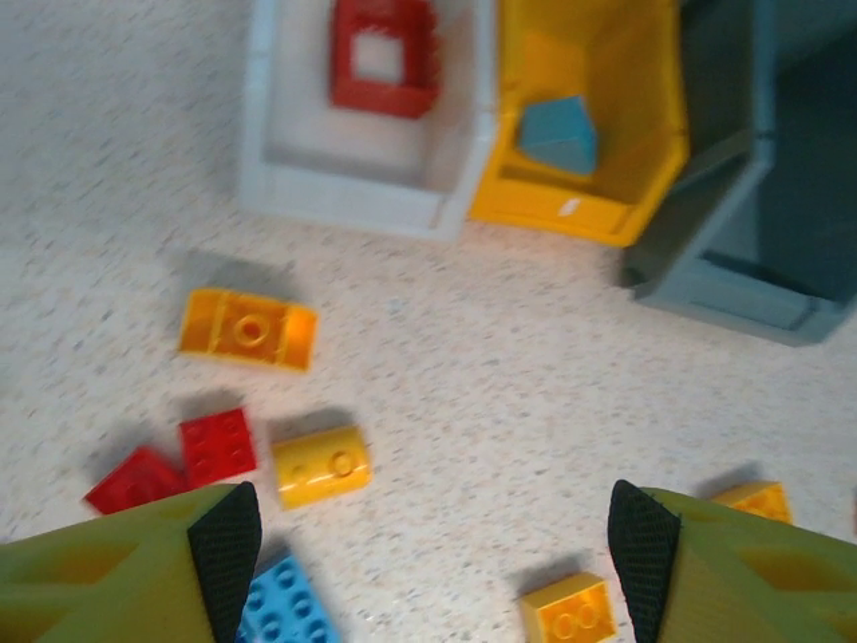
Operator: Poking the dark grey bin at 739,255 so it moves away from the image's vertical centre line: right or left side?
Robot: Left
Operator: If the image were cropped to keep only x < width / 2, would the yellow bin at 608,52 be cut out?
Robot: Yes
